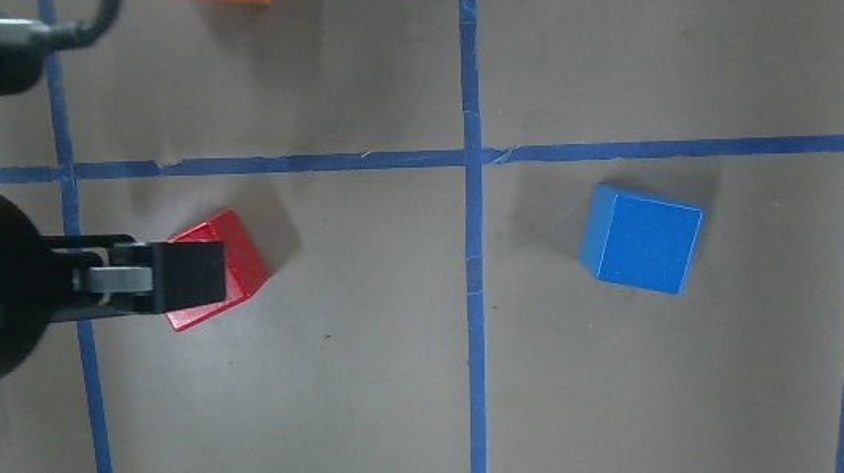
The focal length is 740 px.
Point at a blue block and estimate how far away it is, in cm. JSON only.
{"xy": [640, 234], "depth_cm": 39.6}
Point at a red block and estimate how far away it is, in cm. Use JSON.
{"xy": [243, 264], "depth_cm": 41.9}
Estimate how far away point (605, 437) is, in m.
0.47
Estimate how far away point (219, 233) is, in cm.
40.9
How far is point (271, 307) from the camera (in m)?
0.46
